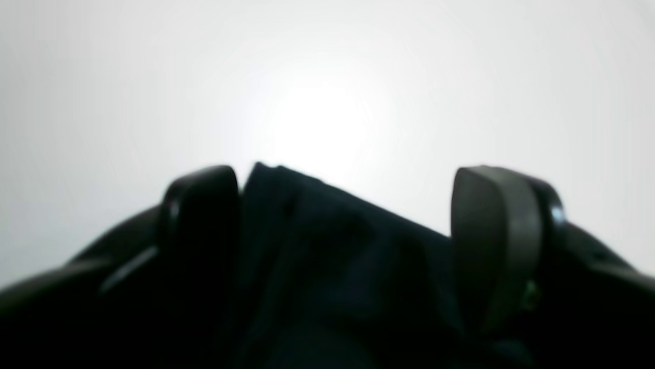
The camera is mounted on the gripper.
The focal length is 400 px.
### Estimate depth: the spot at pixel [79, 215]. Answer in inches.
It's about 5.3 inches away.

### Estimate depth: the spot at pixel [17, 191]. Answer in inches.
It's about 5.3 inches away.

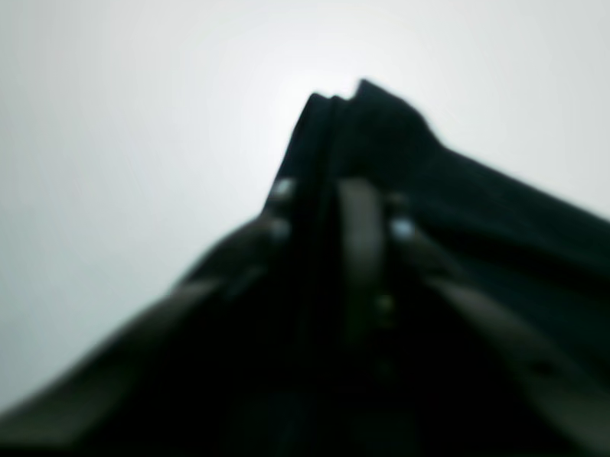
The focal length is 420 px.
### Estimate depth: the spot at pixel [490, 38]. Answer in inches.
It's about 7.3 inches away.

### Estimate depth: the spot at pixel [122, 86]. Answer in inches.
It's about 6.2 inches away.

